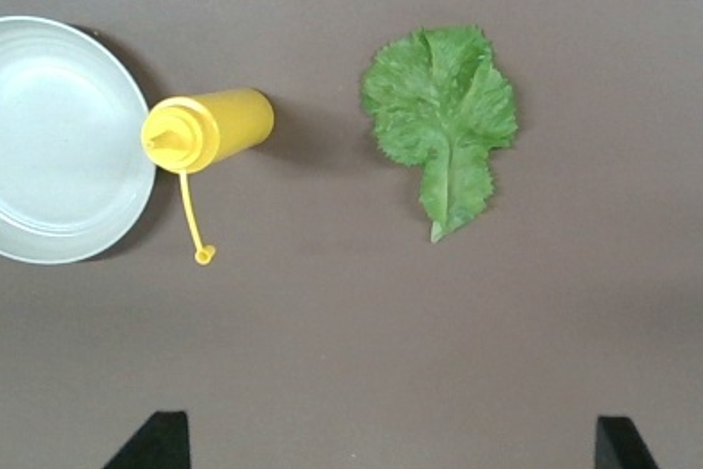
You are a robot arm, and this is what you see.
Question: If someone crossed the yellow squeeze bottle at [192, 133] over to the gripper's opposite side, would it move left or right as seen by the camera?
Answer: Right

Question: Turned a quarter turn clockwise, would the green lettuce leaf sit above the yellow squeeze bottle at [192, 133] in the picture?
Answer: No

